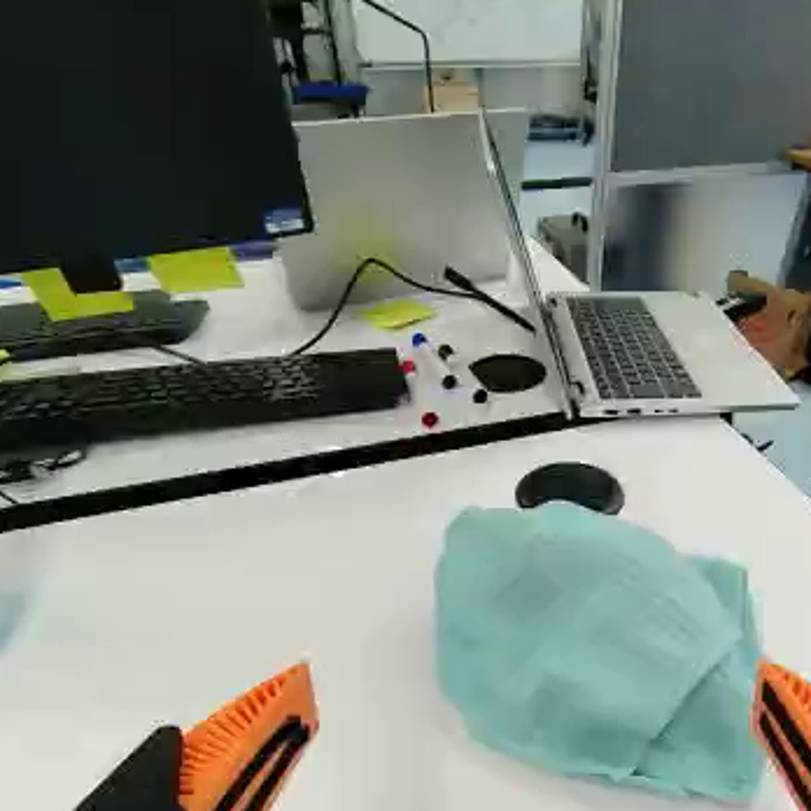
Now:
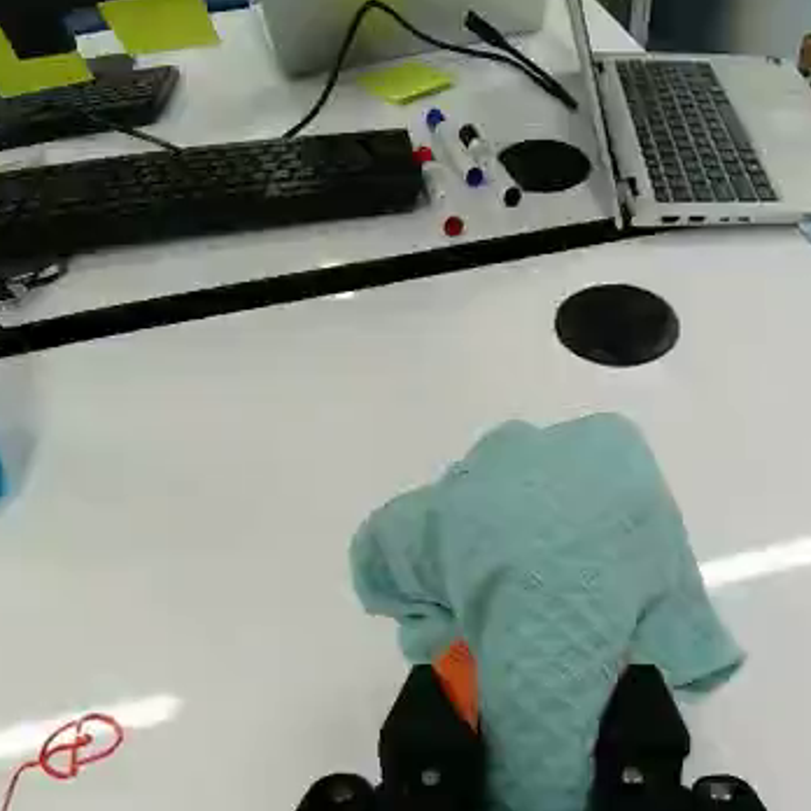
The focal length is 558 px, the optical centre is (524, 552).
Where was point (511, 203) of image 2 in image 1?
[479, 401]
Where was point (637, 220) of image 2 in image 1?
[584, 412]
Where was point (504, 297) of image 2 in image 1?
[472, 473]
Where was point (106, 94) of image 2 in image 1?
[142, 319]
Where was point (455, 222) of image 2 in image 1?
[431, 416]
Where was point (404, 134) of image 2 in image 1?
[392, 351]
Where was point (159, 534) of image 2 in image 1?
[132, 690]
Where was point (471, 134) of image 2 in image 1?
[448, 351]
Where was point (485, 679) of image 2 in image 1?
moved
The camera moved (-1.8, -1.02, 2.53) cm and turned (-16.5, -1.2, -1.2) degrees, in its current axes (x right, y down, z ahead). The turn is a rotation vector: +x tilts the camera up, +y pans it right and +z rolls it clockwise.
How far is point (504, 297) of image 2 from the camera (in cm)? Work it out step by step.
Same point in image 1: (472, 473)
Lens distortion: small
Corrected for the turn = (472, 473) rotated by (16.5, 1.2, 1.2) degrees = (483, 296)
Disparity in x = 483 - 504 = -21 px
Pixels from centre = 483 - 524 = -41 px
Depth = (focal length * move right - pixels from centre * move ahead) / disparity = (558 * (-1.8) - (-41) * 2.53) / (-21) = (-1004.4 - (-103.73)) / (-21) = -900.67 / (-21) = 42.9 cm
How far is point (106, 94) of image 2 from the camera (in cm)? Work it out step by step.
Same point in image 1: (142, 319)
Lens distortion: too large to triangulate
Estimated depth ≈ 55.4 cm
